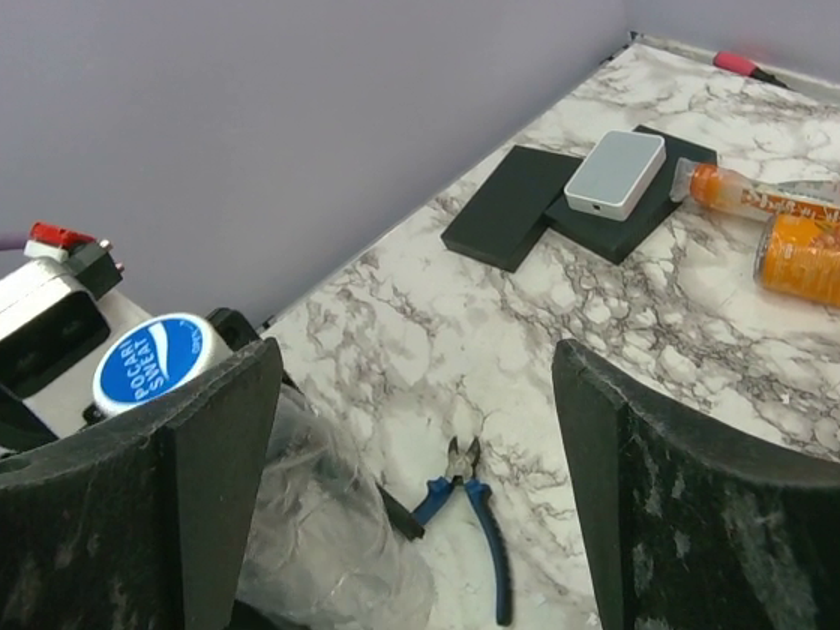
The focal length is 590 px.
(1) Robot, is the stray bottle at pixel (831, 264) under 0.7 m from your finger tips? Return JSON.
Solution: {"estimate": true}
